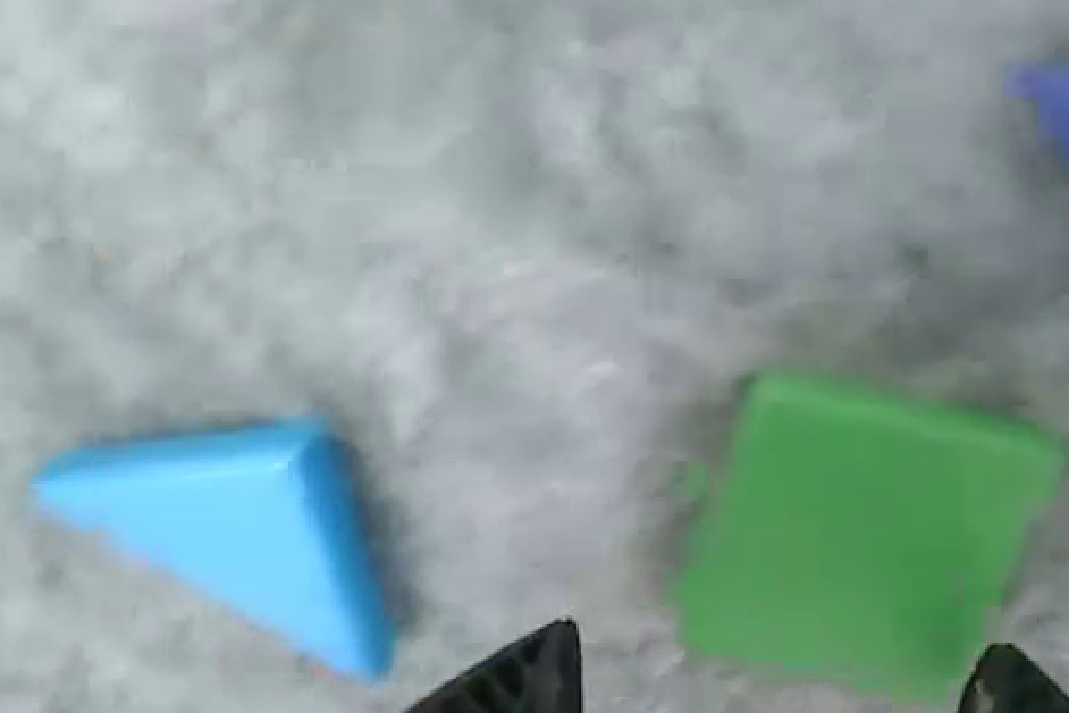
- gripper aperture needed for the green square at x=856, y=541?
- 3.5 cm
